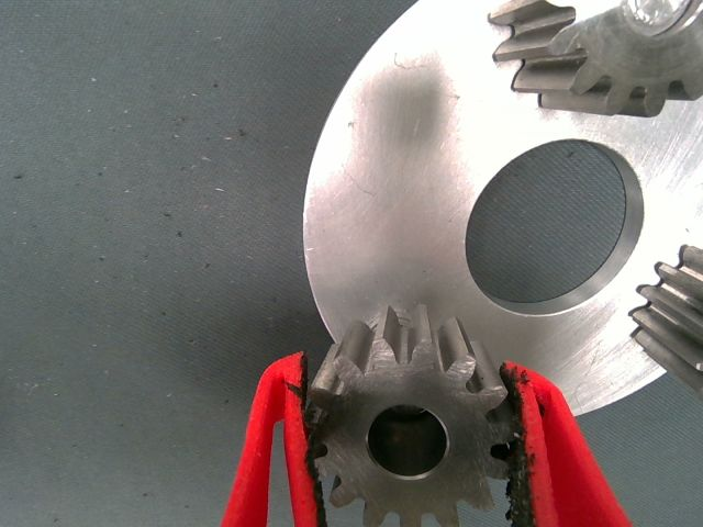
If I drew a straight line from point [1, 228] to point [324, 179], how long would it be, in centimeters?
It comes to 8.9 centimeters.

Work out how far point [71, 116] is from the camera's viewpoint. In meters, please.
That's 0.105 meters.

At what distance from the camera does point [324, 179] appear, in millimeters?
Close to 109 millimeters.

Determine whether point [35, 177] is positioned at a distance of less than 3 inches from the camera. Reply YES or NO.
NO.

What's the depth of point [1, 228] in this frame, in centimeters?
It's about 11.4 centimeters away.

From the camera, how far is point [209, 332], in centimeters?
The depth is 13.1 centimeters.

